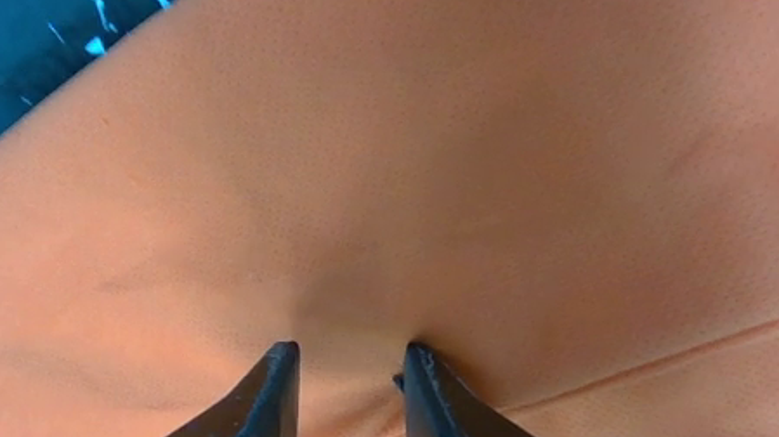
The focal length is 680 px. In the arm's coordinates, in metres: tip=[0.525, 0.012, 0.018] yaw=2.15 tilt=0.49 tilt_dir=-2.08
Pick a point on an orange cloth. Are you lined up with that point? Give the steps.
Orange cloth: pixel (549, 113)
Spot straight below the gripper: (353, 352)
Error right in the image ~ 0.037 m
Error up in the image ~ 0.055 m
Image right, in the arm's axes = (cos(yaw), sin(yaw)) = (cos(2.15), sin(2.15)) = (-0.547, 0.837)
Image up, in the arm's axes = (-sin(yaw), cos(yaw)) = (-0.837, -0.547)
Move = error right * image right + error up * image up = 0.037 * (-0.547, 0.837) + 0.055 * (-0.837, -0.547) = (-0.066, 0.001) m
Goal = tip + move = (0.525, 0.012) + (-0.066, 0.001) = (0.459, 0.013) m
Distance to move = sqrt((-0.066)**2 + 0.001**2) = 0.066 m
Lined up (within 0.02 m)? 0.066 >= 0.02, so no
